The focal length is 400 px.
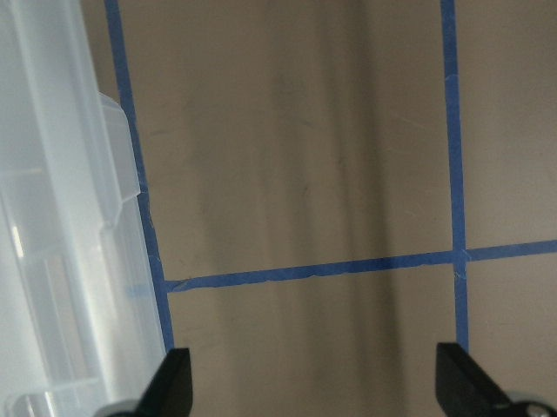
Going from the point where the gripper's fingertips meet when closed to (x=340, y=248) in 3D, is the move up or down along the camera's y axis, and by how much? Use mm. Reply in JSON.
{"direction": "up", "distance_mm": 26}

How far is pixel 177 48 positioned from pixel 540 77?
0.263m

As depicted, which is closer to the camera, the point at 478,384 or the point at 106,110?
the point at 478,384

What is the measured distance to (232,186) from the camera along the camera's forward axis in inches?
12.09

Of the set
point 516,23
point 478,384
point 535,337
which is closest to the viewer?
point 478,384

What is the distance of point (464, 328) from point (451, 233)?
0.267ft

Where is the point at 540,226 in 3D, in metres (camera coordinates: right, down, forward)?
(0.201, 0.014, 0.312)

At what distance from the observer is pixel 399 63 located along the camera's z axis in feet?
0.954

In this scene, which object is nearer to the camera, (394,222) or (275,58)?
(275,58)

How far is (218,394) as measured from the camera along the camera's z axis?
340mm

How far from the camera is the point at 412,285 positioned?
12.63 inches

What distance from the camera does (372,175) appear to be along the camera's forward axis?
30.5 cm

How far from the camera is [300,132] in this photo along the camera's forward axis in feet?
0.984

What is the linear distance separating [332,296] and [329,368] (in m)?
0.063

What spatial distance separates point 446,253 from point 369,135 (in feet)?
0.363

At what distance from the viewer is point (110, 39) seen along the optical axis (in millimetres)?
288

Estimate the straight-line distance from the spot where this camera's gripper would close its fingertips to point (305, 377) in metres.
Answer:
0.195

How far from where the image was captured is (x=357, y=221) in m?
0.312

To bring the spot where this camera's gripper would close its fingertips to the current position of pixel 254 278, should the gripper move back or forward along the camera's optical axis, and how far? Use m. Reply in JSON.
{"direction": "forward", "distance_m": 0.161}

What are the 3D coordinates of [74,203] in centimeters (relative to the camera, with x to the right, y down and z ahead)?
(-12.8, -0.3, 25.2)

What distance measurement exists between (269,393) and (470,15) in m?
0.330

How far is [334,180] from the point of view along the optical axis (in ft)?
1.005

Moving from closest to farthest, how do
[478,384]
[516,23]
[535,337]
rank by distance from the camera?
[478,384] → [516,23] → [535,337]

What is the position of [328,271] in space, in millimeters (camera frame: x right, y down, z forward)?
(38, 50, 319)

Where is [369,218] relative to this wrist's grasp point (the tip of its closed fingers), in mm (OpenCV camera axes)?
(57, -50, 151)

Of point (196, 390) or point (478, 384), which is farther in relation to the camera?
point (196, 390)

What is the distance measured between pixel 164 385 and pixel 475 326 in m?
0.286
